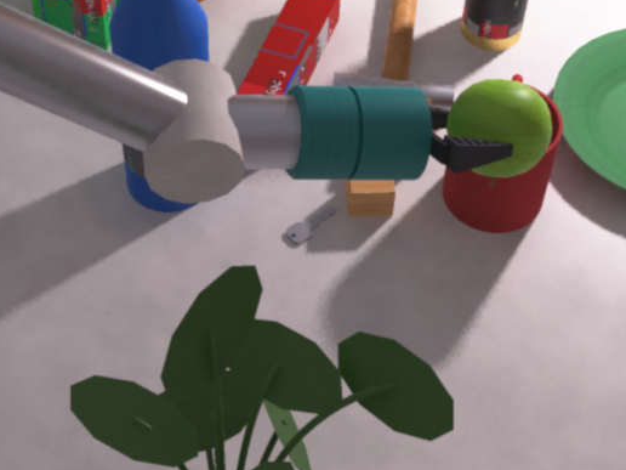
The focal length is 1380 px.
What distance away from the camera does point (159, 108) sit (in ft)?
2.915

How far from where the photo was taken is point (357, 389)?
67.2cm

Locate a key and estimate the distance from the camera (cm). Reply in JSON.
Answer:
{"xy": [307, 227], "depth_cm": 117.8}

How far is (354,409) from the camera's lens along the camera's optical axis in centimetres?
107.6

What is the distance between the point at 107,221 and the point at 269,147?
0.298 m

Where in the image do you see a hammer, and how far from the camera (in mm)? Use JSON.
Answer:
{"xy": [403, 28], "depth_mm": 1295}

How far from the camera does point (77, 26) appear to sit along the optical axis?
1281 millimetres

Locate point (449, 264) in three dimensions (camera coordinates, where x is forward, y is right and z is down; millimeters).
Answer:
(1164, 115, 24)

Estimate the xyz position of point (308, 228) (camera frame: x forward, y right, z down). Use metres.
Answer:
(1.177, -0.004, -0.005)

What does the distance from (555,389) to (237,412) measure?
42.2 cm

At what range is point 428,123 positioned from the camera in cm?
94.6

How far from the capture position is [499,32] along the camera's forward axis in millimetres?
1297

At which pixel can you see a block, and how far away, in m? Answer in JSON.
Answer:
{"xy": [370, 197], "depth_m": 1.170}

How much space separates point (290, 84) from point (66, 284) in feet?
0.891

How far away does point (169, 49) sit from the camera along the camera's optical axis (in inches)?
40.75

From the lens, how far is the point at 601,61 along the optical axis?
129.2 centimetres
